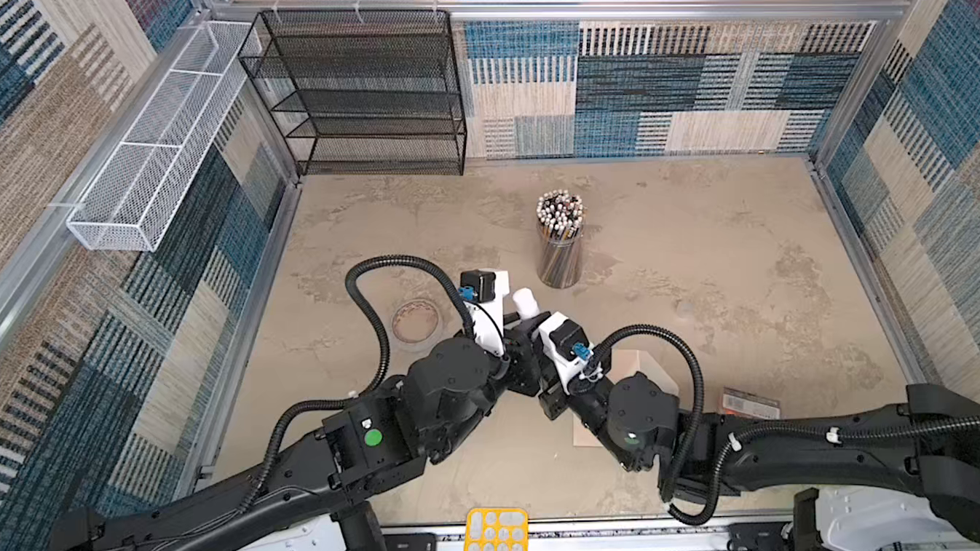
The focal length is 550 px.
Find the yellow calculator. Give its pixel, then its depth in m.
(495, 549), 0.748 m
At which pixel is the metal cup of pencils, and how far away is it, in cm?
(559, 212), 89.2 cm
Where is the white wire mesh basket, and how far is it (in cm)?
(127, 205), 71.3 cm
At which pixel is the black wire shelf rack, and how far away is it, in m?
(349, 92), 1.115 m
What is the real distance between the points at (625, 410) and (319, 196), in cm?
88.1
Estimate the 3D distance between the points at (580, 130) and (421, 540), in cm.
81.8
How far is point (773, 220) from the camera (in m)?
1.121
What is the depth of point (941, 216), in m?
0.906
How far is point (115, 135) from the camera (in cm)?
72.5
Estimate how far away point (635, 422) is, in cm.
53.4
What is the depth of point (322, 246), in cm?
109.8
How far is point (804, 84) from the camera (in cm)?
111.9
